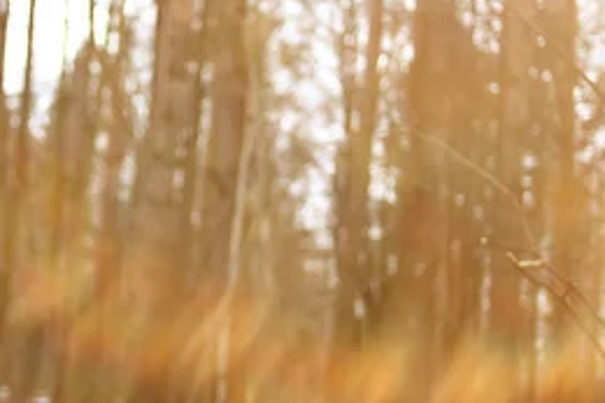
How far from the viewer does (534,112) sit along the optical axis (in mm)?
24250

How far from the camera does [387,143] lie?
933 inches

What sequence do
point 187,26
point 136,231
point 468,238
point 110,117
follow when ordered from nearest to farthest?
point 187,26 → point 136,231 → point 468,238 → point 110,117

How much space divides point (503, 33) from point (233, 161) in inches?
325

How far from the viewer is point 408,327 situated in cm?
2203

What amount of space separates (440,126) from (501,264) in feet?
10.9

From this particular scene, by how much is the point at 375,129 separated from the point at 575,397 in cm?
590

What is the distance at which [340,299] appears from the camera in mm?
23147

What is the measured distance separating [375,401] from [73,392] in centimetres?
826

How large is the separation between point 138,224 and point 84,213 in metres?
10.6

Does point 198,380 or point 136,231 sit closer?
point 198,380

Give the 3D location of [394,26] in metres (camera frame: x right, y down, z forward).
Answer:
(1.91, -3.68, 26.55)

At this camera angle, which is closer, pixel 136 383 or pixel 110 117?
pixel 136 383

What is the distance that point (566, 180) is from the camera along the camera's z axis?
1866cm

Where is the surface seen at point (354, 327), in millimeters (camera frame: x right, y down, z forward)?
(906, 2208, 21856)

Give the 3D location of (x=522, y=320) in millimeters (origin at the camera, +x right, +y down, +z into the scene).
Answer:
(4328, 2364, 25125)

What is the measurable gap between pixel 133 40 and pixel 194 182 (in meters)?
10.9

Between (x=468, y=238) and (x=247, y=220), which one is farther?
(x=468, y=238)

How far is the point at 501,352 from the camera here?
73.8 ft

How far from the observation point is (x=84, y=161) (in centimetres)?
2715

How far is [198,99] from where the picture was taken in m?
18.6

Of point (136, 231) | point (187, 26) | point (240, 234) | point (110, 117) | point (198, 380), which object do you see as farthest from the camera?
point (110, 117)

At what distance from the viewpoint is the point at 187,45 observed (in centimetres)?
1702
